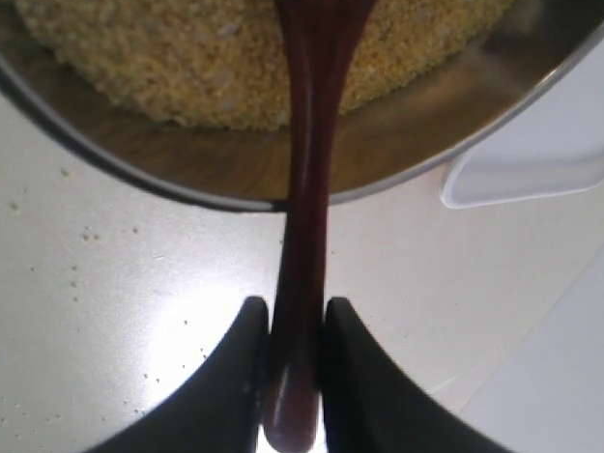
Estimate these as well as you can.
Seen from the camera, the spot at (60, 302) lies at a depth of 192mm.
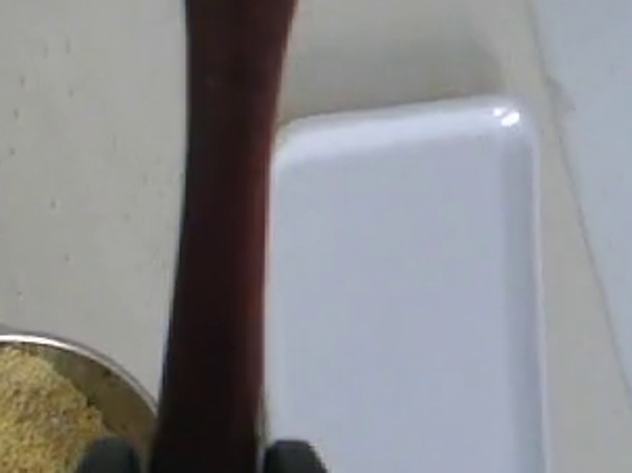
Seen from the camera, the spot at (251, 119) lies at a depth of 97mm.
